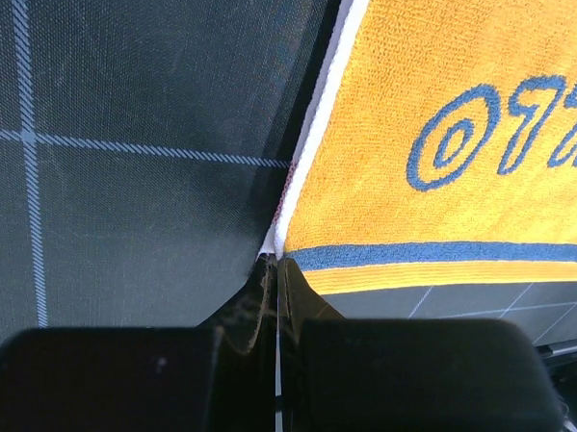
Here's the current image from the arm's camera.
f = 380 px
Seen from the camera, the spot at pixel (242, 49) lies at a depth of 11 centimeters.
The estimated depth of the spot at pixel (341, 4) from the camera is 11 centimeters.
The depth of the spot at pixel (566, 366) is 45 centimeters.
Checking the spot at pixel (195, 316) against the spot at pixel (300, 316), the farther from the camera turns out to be the spot at pixel (195, 316).
